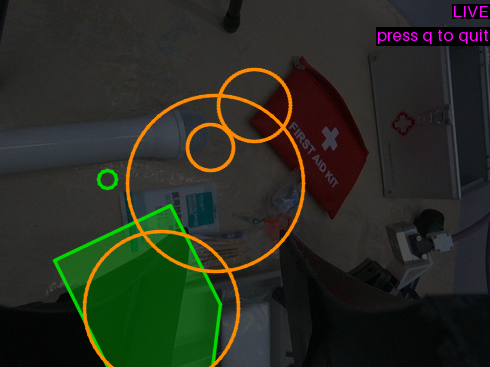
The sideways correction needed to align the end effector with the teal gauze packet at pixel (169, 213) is 73 millimetres to the left.
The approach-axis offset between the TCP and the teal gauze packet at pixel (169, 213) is 101 millimetres.
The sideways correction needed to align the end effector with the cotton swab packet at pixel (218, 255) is 27 millimetres to the left.
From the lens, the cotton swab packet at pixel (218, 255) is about 338 millimetres away.
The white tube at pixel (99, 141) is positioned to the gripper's left.
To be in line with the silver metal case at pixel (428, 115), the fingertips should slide 275 millimetres to the right.
